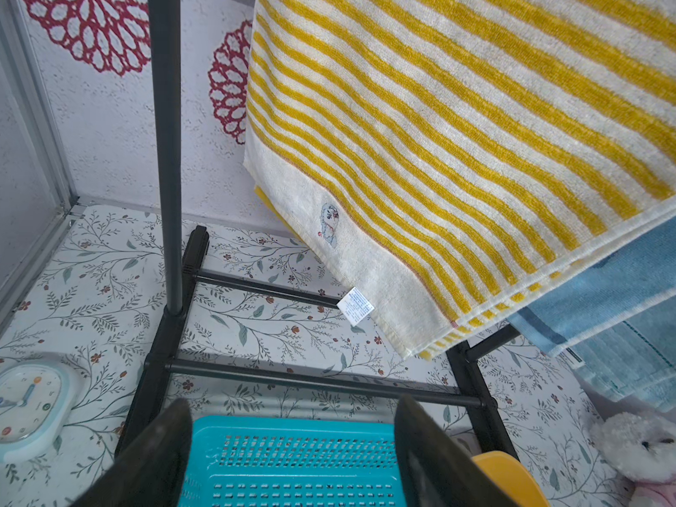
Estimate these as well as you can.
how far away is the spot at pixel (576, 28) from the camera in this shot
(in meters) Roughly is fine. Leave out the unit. 0.18
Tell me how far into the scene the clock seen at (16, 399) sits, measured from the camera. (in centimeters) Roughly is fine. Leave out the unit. 29
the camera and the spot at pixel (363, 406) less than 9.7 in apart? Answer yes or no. No
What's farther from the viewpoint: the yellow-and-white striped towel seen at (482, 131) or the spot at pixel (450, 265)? spot at pixel (450, 265)
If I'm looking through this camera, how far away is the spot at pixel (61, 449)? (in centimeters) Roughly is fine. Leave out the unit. 30
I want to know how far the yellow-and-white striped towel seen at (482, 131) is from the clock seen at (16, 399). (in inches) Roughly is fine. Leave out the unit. 22
